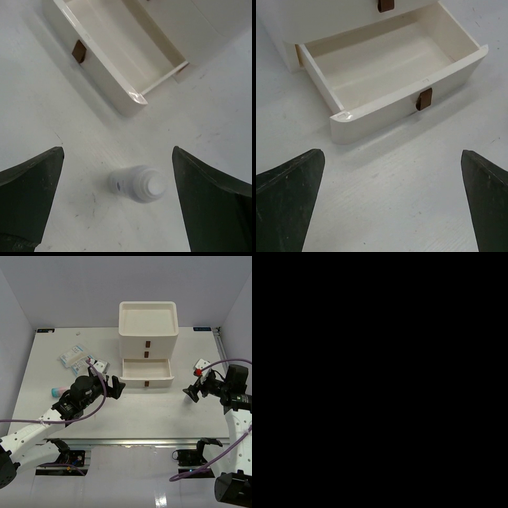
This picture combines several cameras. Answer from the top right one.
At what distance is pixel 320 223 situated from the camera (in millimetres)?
317

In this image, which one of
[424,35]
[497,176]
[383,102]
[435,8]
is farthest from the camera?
[424,35]

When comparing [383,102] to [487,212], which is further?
[383,102]

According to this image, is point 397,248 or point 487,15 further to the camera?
point 487,15

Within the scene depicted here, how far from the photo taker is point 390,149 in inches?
14.62

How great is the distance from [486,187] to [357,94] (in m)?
0.318

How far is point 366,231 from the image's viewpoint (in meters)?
0.320

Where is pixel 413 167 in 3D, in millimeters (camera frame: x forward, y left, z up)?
(365, -47, -59)

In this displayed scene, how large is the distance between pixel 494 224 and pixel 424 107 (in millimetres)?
286

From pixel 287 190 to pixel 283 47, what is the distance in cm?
29.4

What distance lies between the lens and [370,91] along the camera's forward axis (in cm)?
40.7

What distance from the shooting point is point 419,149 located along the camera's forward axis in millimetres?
378

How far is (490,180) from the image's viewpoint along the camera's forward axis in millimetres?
99

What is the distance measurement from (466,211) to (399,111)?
169 millimetres

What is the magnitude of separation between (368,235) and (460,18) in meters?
0.450

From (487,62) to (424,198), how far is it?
0.292m

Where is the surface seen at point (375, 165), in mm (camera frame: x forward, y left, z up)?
(358, 9, -55)

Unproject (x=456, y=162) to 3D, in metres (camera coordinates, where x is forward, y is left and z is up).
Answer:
(0.376, -0.113, -0.055)

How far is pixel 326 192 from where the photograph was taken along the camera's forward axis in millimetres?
333

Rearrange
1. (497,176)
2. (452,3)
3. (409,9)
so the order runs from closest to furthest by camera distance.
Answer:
(497,176)
(409,9)
(452,3)

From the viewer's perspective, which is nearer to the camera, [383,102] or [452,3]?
[383,102]

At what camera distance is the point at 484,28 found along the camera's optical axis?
512 mm

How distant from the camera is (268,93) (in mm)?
382
